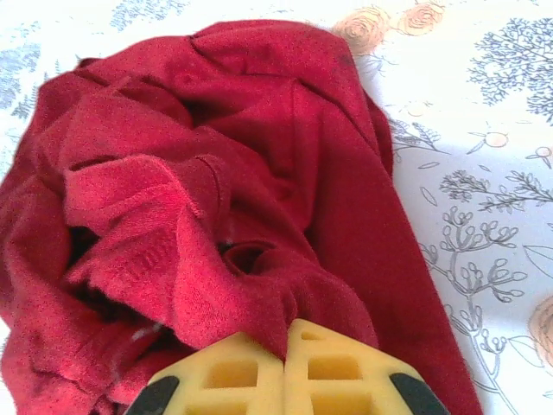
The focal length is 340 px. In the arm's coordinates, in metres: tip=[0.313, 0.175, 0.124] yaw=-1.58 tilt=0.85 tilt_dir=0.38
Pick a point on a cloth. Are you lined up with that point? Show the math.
Cloth: pixel (196, 188)
Where the gripper would land, going straight down: (358, 328)
Error right in the picture ≈ -0.025 m
Error up in the picture ≈ 0.046 m
Picture right, in the arm's axes = (cos(yaw), sin(yaw)) = (cos(-1.58), sin(-1.58)) = (-0.009, -1.000)
Picture up, in the arm's axes = (-sin(yaw), cos(yaw)) = (1.000, -0.009)
Move = error right × picture right + error up × picture up = -0.025 × (-0.009, -1.000) + 0.046 × (1.000, -0.009) = (0.046, 0.025) m
Target = tip + move = (0.313, 0.175) + (0.046, 0.025) = (0.359, 0.200) m
Distance to move = √(0.046² + 0.025²) = 0.052 m
Lined up (within 0.02 m)? 0.052 ≥ 0.02, so no
